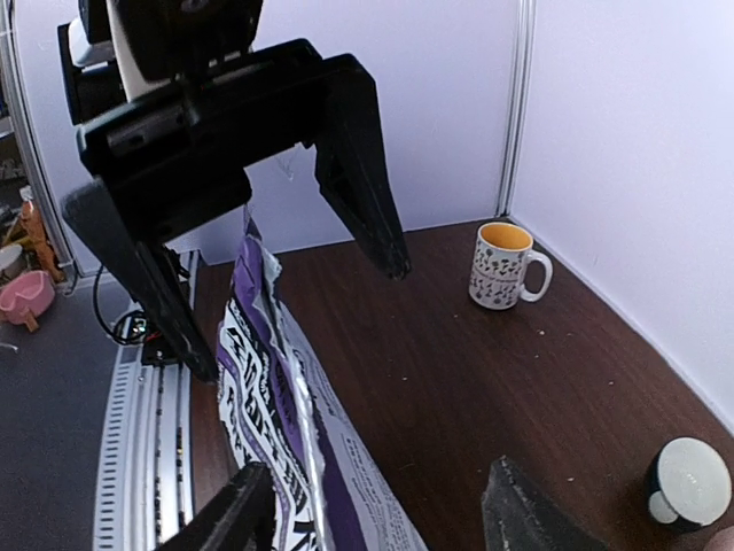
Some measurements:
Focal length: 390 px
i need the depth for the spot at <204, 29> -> Approx. 84 mm
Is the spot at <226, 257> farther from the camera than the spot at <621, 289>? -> Yes
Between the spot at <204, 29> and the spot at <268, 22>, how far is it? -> Approx. 623 mm
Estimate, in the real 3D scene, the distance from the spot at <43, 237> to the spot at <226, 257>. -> Approx. 422 mm
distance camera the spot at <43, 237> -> Approx. 611 mm
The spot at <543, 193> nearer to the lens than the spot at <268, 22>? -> No
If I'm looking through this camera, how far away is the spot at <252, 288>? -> Approx. 229 mm
